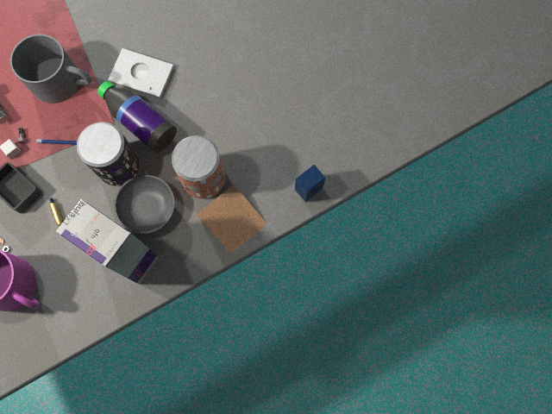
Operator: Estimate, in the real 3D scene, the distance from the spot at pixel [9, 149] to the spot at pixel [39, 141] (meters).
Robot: 0.049 m.
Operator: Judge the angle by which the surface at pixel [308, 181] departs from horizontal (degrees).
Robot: 0°.
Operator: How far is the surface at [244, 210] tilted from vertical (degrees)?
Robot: 77°.
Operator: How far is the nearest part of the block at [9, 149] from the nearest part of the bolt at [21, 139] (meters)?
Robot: 0.005 m.
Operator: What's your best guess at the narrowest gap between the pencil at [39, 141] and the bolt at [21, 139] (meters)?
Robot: 0.017 m.
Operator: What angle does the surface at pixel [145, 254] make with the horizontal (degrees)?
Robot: 90°.
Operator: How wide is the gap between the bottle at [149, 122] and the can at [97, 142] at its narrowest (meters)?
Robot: 0.018 m.
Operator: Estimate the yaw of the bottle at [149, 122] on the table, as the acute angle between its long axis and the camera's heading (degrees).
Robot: 48°.
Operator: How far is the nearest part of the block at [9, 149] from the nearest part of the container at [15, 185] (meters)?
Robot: 0.015 m.
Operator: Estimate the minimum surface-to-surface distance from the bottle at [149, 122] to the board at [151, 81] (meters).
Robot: 0.016 m.
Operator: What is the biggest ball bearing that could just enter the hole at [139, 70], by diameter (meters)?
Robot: 0.033 m.
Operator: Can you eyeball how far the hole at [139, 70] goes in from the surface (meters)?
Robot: 0.007 m.
